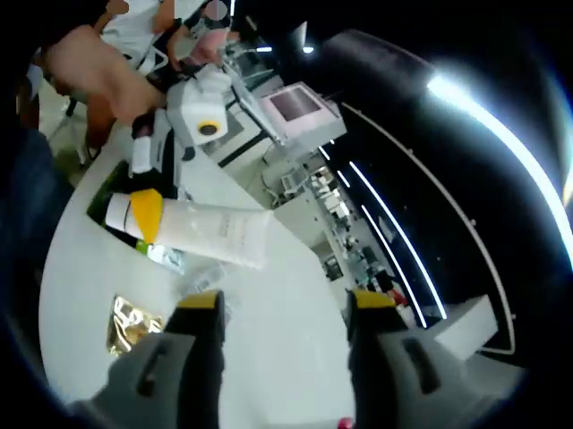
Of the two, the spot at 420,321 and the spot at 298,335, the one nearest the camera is the spot at 298,335.
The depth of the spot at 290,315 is 42.8 cm.
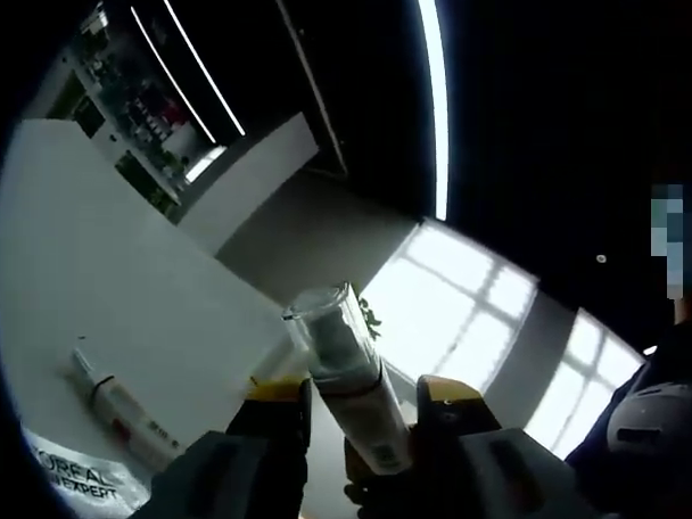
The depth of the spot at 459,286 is 248.0 cm.
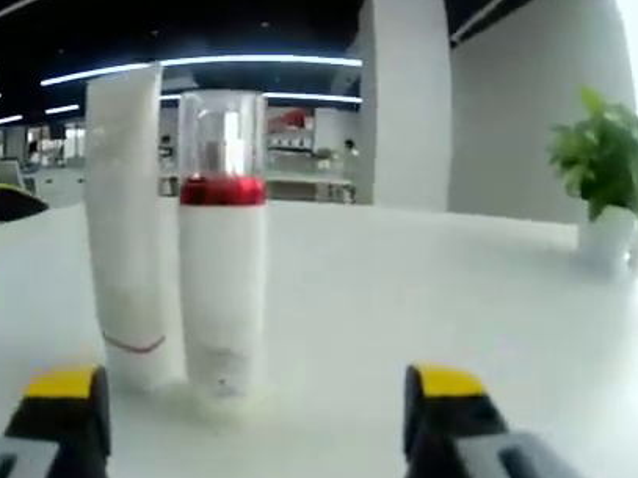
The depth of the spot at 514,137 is 247.2 cm.
